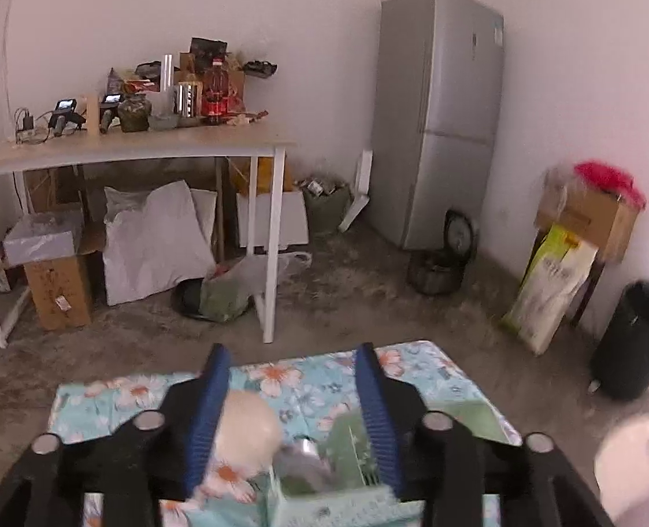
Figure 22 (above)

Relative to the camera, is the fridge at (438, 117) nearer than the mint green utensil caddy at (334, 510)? no
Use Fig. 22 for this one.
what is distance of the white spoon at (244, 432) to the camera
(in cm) The depth at the white spoon at (244, 432) is 22 cm.
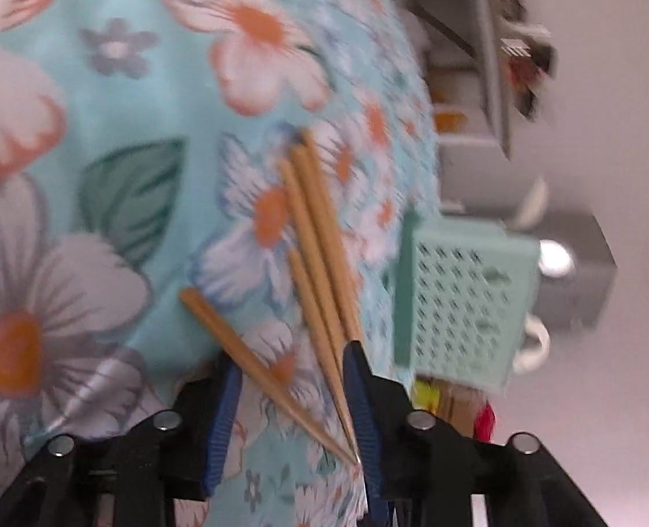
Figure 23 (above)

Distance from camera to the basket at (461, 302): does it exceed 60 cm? no
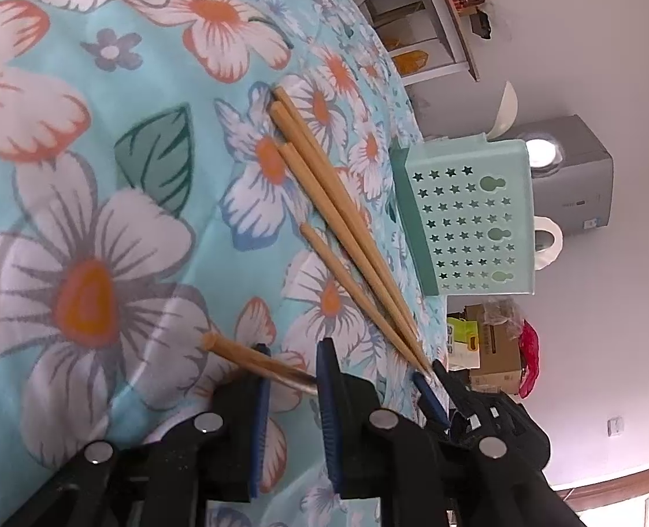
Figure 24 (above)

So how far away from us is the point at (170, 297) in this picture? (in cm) The image puts the point at (170, 297) at a depth of 8 cm.
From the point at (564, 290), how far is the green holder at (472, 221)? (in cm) The 3D distance between the point at (564, 290) and the green holder at (472, 221) comes to 223 cm.
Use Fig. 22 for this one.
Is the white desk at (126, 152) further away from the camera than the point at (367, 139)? no
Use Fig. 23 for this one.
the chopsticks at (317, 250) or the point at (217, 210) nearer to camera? Between the chopsticks at (317, 250) and the point at (217, 210), the lens is nearest to the point at (217, 210).
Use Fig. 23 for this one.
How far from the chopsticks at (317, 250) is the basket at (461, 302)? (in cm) The distance of the basket at (461, 302) from the chopsticks at (317, 250) is about 24 cm.
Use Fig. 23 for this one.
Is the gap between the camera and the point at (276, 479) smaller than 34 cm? yes
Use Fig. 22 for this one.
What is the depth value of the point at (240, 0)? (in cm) The image puts the point at (240, 0) at a depth of 171 cm.
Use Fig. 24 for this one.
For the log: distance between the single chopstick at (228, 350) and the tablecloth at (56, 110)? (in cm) Going straight from the single chopstick at (228, 350) to the tablecloth at (56, 110) covers 8 cm.
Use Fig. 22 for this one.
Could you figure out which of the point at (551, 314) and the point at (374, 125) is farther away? Ranking the point at (551, 314) and the point at (374, 125) by depth, the farther comes out as the point at (374, 125).
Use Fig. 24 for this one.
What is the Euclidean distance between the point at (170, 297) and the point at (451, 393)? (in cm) distance from the point at (170, 297) to the point at (451, 393) is roughly 27 cm
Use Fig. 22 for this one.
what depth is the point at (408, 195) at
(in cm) The point at (408, 195) sits 207 cm from the camera.
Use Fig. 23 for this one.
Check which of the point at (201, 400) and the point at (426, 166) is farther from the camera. Comparing the point at (426, 166) and the point at (201, 400), the more distant object is the point at (426, 166).
